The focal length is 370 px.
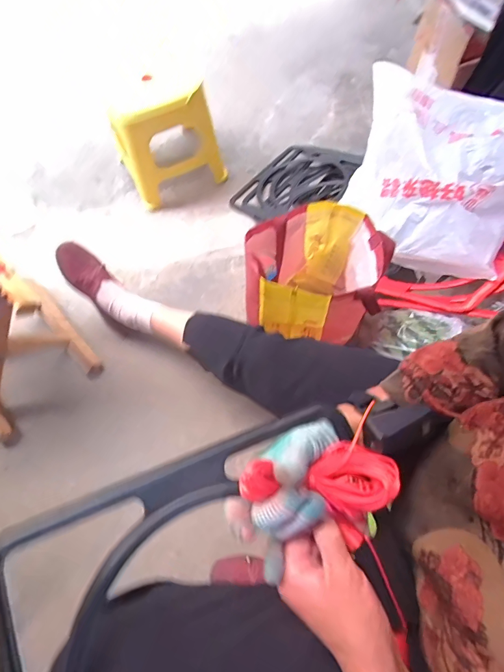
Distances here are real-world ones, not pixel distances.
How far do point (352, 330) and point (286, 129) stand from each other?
0.849 meters

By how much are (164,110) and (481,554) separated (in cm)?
104.8

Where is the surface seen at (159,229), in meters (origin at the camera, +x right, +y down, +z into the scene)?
(-0.284, -0.328, 1.134)

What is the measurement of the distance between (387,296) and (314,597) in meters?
0.605

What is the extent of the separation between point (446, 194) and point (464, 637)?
65.6cm

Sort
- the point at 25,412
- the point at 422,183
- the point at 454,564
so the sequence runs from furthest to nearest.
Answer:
the point at 25,412, the point at 422,183, the point at 454,564

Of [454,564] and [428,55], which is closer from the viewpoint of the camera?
[454,564]

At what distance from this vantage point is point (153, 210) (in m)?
1.112

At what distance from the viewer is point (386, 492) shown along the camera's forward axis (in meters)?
0.314

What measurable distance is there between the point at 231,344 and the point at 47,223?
815 mm

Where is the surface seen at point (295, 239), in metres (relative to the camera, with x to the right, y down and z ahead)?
(0.091, -0.203, 0.778)

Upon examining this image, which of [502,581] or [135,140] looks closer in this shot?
[502,581]

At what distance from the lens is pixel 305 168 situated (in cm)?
111.0

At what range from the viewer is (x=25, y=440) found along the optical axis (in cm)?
81.4

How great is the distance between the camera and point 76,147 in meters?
1.306

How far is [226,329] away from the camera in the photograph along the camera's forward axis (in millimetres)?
724

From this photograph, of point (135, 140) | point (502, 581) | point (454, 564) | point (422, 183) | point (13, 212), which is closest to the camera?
point (502, 581)

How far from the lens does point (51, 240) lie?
1.147 m

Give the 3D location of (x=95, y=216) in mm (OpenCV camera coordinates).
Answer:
(-478, -367, 1130)

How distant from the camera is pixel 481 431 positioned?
31.2 centimetres

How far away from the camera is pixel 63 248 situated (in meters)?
0.789

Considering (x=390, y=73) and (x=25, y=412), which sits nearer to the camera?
(x=390, y=73)

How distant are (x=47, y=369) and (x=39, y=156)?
0.878 m
